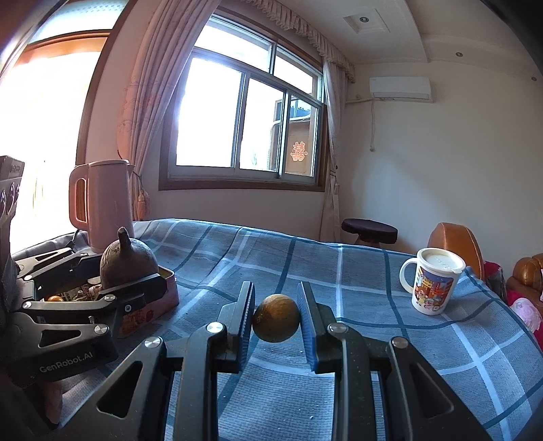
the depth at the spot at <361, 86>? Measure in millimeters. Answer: Estimated at 2028 millimeters.
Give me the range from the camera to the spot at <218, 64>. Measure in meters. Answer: Close to 1.173 meters.
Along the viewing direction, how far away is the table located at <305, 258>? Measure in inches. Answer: It's 16.3 inches away.
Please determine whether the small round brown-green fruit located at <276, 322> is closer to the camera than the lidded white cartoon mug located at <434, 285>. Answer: Yes
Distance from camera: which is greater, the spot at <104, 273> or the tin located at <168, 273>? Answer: It would be the tin located at <168, 273>.
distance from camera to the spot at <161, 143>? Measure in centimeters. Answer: Roughly 102.9 centimeters.
